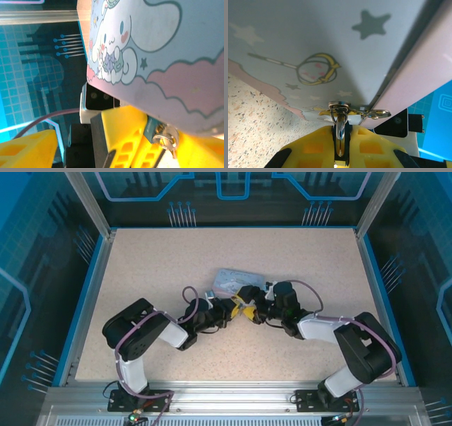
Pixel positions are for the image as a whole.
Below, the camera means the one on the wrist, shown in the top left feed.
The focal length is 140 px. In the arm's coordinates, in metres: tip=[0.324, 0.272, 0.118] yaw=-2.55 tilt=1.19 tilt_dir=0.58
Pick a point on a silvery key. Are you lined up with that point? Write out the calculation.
Silvery key: at (168, 139)
Going straight down, the gripper lands at: (123, 133)
Error right in the picture ≈ 0.017 m
Error up in the picture ≈ 0.003 m
Picture right, in the arm's axes = (cos(yaw), sin(yaw)) = (cos(-2.55), sin(-2.55)) = (-0.830, -0.558)
Picture up, in the arm's axes = (-sin(yaw), cos(yaw)) = (0.558, -0.830)
Move = error right × picture right + error up × picture up = 0.017 × (-0.830, -0.558) + 0.003 × (0.558, -0.830) = (-0.012, -0.012) m
Target = tip + move = (0.324, 0.272) + (-0.012, -0.012) = (0.312, 0.260) m
Distance to move = √((-0.012)² + (-0.012)²) = 0.017 m
Lined up (within 0.02 m)? 0.017 < 0.02, so yes
